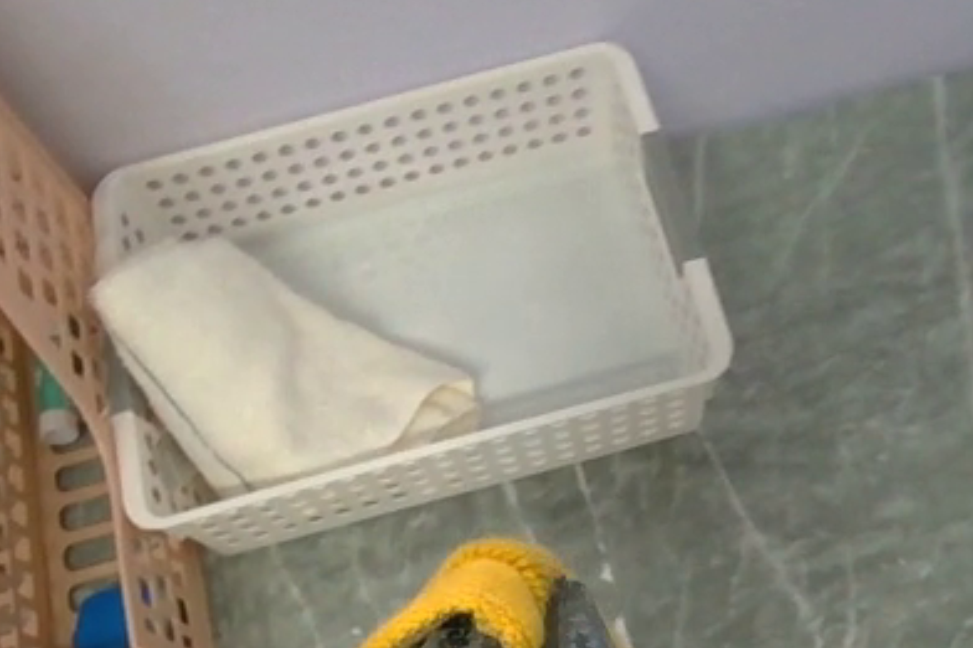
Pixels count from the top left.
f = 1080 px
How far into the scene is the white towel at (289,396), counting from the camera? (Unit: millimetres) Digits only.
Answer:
531
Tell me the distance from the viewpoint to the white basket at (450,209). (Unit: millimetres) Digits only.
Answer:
638
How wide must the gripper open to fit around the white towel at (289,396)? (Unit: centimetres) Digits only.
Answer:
15.3
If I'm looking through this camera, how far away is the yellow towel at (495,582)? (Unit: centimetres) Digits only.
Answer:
13.1
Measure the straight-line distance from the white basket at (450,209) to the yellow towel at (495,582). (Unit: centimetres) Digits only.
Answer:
53.8
